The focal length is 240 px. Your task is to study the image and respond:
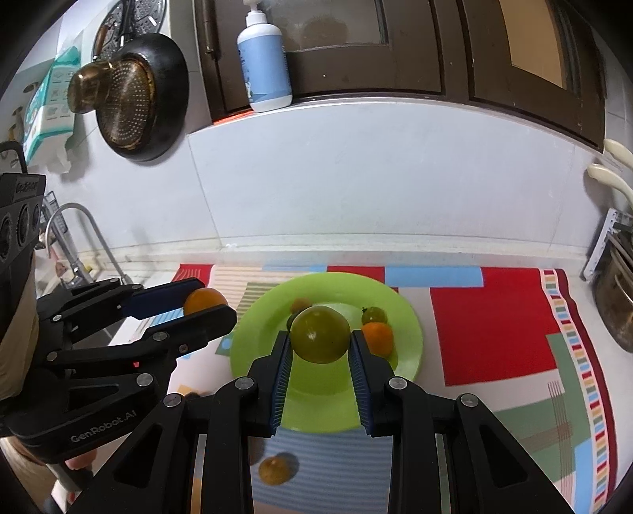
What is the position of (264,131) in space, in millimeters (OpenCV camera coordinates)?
(-71, -180, 269)

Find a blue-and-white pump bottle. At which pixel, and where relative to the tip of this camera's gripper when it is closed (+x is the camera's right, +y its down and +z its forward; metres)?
(263, 67), offset (-0.071, -0.290, 0.088)

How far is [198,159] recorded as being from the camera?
0.303 meters

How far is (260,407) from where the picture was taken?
0.069 m

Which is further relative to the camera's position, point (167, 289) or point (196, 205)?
point (196, 205)

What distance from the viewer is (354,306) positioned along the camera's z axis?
0.311 metres

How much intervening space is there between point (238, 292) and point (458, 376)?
0.326m

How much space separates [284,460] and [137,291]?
0.626 feet

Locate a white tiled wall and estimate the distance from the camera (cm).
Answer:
[356,178], 29.6 cm

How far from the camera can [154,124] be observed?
0.233 meters

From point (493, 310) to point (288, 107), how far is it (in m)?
0.380

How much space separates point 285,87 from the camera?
246 millimetres

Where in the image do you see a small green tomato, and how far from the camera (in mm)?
[374,315], 271 mm

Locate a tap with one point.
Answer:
(69,253)

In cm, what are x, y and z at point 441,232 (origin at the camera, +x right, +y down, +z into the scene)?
(17.7, -5.7, 32.1)

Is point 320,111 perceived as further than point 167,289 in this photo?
Yes

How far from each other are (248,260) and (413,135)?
1.021 feet

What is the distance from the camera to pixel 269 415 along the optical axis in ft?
0.218

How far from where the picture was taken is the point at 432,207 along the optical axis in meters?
0.301

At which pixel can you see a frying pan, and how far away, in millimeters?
(146, 99), 200 millimeters

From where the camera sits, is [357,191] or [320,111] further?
[357,191]

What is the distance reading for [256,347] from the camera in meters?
0.271
